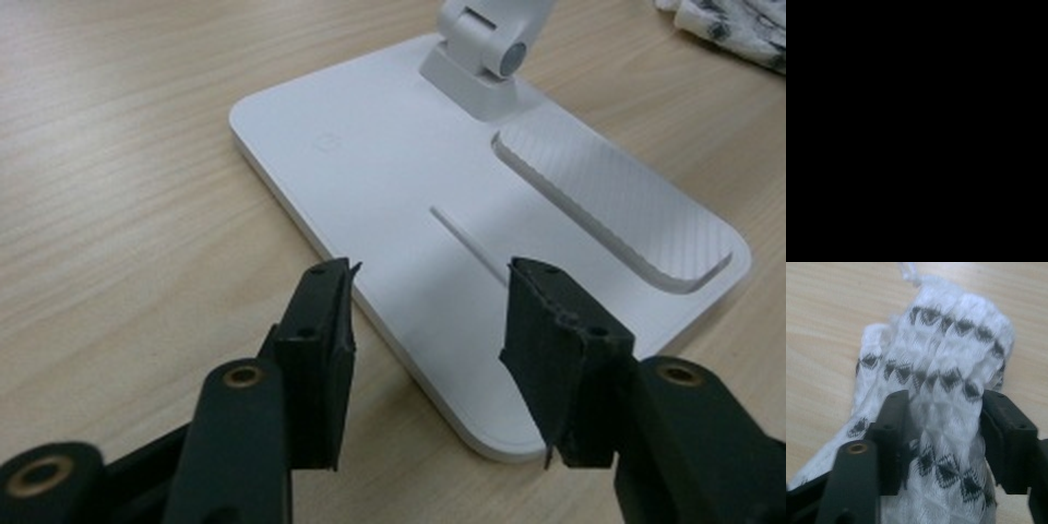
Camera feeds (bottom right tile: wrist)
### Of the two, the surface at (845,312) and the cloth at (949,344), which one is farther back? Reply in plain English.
It would be the surface at (845,312).

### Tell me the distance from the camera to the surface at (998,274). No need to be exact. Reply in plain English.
The depth is 206 millimetres.

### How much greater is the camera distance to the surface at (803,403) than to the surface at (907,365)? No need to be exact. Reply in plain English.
Roughly 39 millimetres farther from the camera.

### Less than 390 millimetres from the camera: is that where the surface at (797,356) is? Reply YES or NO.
YES

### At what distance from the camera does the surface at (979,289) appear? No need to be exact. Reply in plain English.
The surface at (979,289) sits about 196 millimetres away.

